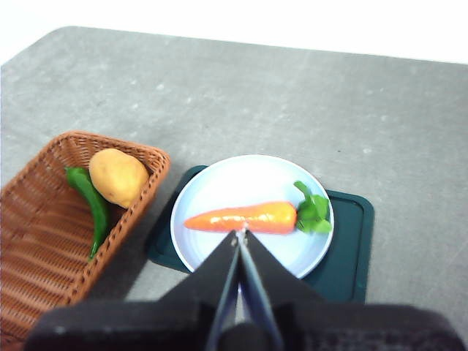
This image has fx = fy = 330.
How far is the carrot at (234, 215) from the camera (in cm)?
40.4
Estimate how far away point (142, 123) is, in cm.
59.0
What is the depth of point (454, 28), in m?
0.58
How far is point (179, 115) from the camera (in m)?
0.59
